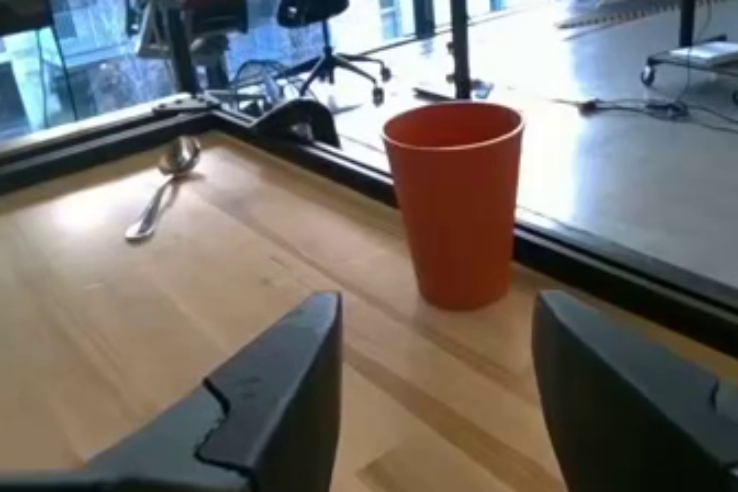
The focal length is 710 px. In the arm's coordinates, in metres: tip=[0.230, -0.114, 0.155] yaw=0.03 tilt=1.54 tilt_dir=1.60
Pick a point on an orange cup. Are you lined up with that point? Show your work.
Orange cup: at (455, 205)
Spot straight below the gripper: below the picture
Offset right in the picture ≈ 0.018 m
Offset up in the picture ≈ 0.254 m
Picture right, in the arm's axes = (cos(yaw), sin(yaw)) = (cos(0.03), sin(0.03)) = (1.000, 0.030)
Picture up, in the arm's axes = (-sin(yaw), cos(yaw)) = (-0.030, 1.000)
Move = offset right × picture right + offset up × picture up = 0.018 × (1.000, 0.030) + 0.254 × (-0.030, 1.000) = (0.010, 0.255) m
Goal = tip + move = (0.230, -0.114) + (0.010, 0.255) = (0.240, 0.141) m
Length of the move = √(0.010² + 0.255²) = 0.255 m
Lined up (within 0.02 m)? 0.255 ≥ 0.02, so no
